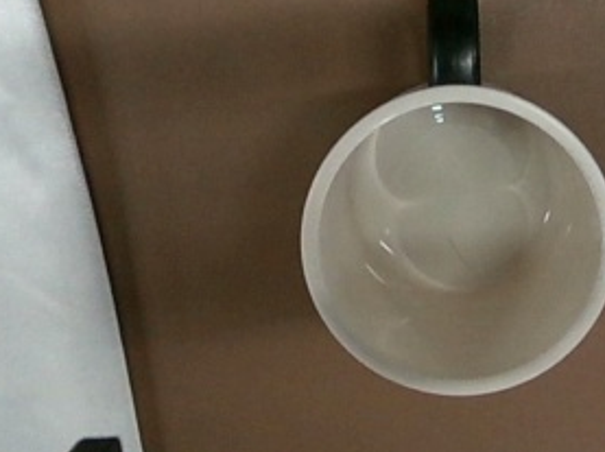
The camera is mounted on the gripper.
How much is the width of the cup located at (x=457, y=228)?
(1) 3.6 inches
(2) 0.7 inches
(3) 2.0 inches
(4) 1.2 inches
(1) 3.6 inches
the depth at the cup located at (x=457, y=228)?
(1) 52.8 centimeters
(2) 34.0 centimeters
(2) 34.0 centimeters
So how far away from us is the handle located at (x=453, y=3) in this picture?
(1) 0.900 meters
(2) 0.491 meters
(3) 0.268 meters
(3) 0.268 meters
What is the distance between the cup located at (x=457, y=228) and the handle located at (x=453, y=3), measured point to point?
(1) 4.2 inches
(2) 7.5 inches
(1) 4.2 inches
